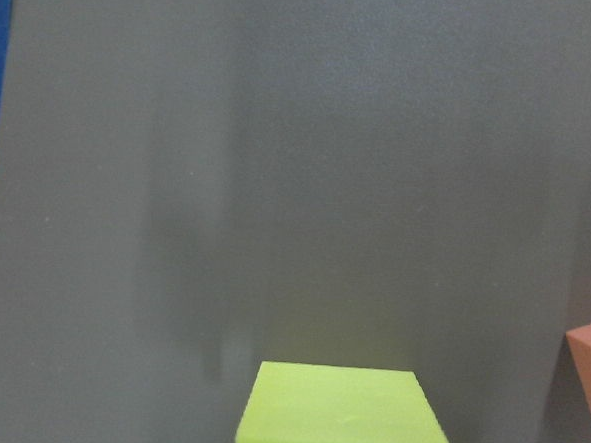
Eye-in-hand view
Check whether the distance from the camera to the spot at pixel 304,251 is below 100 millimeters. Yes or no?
No

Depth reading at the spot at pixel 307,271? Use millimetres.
Around 189 millimeters

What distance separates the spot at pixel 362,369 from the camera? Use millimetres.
Around 188 millimeters

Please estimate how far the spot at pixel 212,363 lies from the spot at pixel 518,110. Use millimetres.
Around 160 millimeters

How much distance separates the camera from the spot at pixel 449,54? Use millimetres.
Around 181 millimeters

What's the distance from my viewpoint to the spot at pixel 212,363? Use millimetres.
Around 194 millimeters

